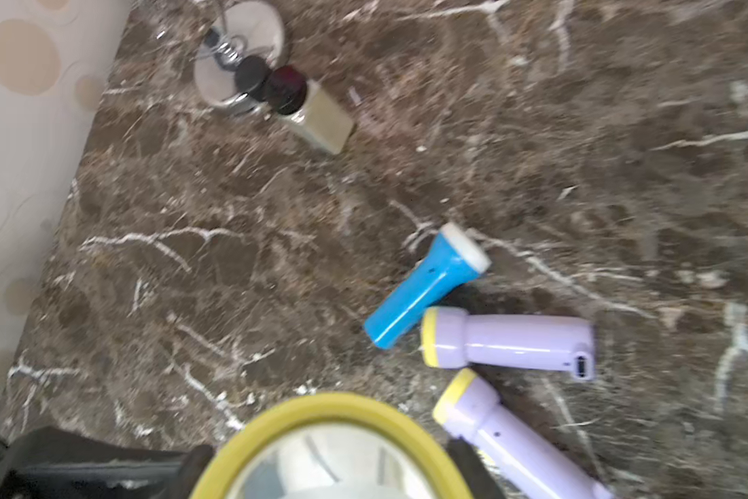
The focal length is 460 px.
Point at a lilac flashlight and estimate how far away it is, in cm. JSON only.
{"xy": [470, 413], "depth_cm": 33.4}
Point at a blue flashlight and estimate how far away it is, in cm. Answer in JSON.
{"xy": [456, 260], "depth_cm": 36.6}
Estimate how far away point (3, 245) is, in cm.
70.4
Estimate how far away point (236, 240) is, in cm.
53.6
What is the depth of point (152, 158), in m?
0.645
